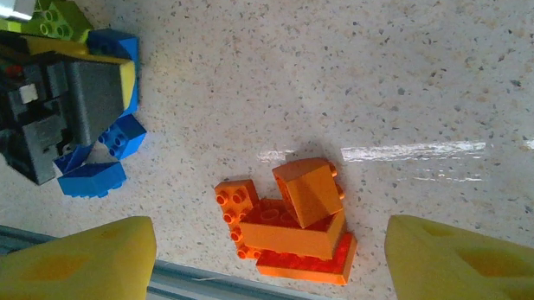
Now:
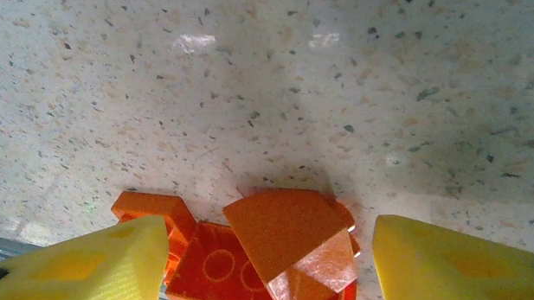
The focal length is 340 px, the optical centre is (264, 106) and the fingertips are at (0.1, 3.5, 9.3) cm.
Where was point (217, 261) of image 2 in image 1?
[268, 213]
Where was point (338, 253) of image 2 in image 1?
[327, 182]
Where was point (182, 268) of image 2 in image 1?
[249, 214]
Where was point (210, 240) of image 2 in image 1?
[266, 207]
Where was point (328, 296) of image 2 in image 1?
[325, 214]
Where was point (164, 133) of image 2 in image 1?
[247, 132]
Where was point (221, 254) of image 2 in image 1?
[271, 211]
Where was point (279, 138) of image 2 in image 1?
[297, 125]
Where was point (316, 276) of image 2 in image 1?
[315, 193]
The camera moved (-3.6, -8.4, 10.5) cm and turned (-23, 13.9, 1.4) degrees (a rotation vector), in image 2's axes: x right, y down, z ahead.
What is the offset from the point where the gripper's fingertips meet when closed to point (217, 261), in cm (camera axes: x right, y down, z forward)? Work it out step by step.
In image 1: (268, 213)
Lens distortion: small
With the camera's turn undone = (268, 213) rotated by (23, -13.9, -1.4) degrees = (186, 74)
Parallax in y = 74 - 261 = -187 px
Pixels from centre = 74 - 106 = -32 px
Depth = (focal length * move down - pixels from centre * move ahead) / parallax = (340 * (-8.4) - (-32) * 10.5) / (-187) = (-2856 - (-336)) / (-187) = -2520 / (-187) = 13.5 cm
Right of the camera = (x - centre x) * depth / focal length = (217 - 264) * 13.5 / 340 = -1.9 cm
Down from the camera = (y - centre y) * depth / focal length = (261 - 106) * 13.5 / 340 = 6.2 cm
From the fingertips = (right, down, depth) - fingertips = (-1.9, 6.2, 13.5) - (0.1, 3.5, 9.3) = (-2.0, 2.7, 4.2) cm
Is that point where the fingertips would close? no
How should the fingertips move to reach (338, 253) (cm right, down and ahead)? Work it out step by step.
In image 1: (327, 182)
Lens distortion: small
With the camera's turn undone = (327, 182) rotated by (23, -13.9, -1.4) degrees = (243, 42)
Parallax in y = 42 - 253 = -211 px
Pixels from centre = 42 - 106 = -64 px
Depth = (focal length * move down - pixels from centre * move ahead) / parallax = (340 * (-8.4) - (-64) * 10.5) / (-211) = (-2856 - (-672)) / (-211) = -2184 / (-211) = 10.4 cm
Right of the camera = (x - centre x) * depth / focal length = (338 - 264) * 10.4 / 340 = 2.3 cm
Down from the camera = (y - centre y) * depth / focal length = (253 - 106) * 10.4 / 340 = 4.5 cm
From the fingertips = (right, down, depth) - fingertips = (2.3, 4.5, 10.4) - (0.1, 3.5, 9.3) = (2.2, 1.0, 1.1) cm
Is that point where the fingertips would close? maybe
